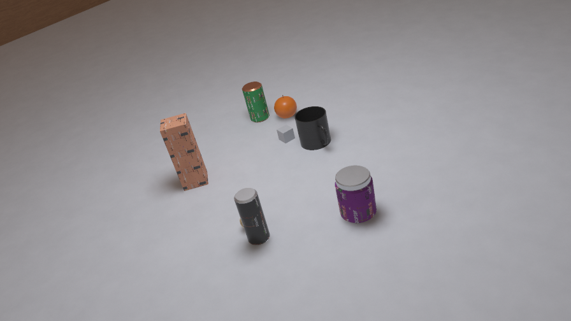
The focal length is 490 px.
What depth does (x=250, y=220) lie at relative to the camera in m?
1.078

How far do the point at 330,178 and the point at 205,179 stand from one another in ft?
1.158

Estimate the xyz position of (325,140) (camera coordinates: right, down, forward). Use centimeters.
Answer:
(11.1, -5.6, 135.8)

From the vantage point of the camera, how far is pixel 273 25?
243.6 centimetres

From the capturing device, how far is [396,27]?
206.3 centimetres

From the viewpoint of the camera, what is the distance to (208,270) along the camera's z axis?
1090mm

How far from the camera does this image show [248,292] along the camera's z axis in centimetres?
101.2

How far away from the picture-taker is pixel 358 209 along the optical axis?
108.6cm

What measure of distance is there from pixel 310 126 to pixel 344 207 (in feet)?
1.116

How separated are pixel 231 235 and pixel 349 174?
323 millimetres

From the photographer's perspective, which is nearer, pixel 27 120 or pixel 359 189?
pixel 359 189

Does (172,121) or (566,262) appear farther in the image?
(172,121)

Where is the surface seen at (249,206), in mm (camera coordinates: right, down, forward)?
(-78, 99, 1056)

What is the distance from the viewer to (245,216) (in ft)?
3.520

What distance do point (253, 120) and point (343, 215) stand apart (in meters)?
0.612

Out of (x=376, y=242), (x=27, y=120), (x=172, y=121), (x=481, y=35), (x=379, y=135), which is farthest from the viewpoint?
(x=27, y=120)

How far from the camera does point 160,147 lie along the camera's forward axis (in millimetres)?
1617
